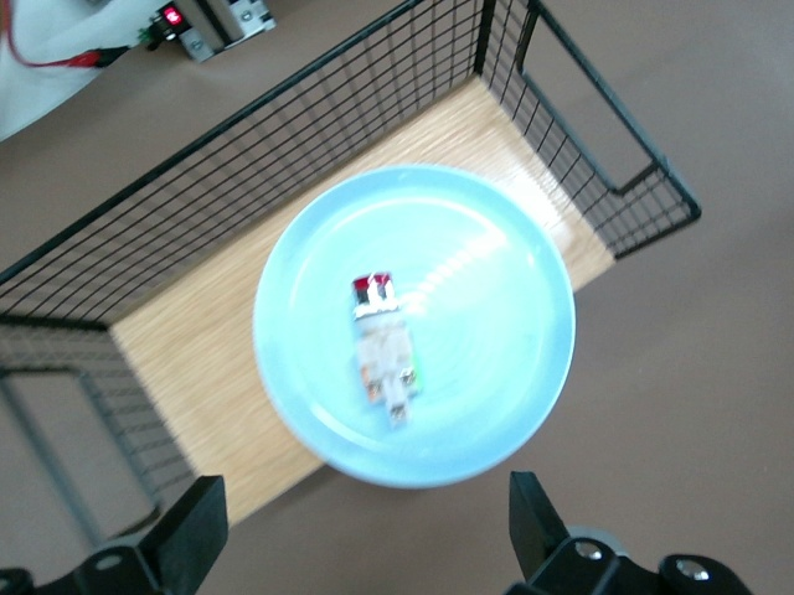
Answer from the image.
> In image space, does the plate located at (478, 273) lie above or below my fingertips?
Above.
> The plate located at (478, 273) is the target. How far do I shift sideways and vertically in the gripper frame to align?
6 centimetres right; 7 centimetres up.
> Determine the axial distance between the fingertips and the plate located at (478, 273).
14 centimetres.
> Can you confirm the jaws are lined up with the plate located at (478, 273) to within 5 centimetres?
Nope.
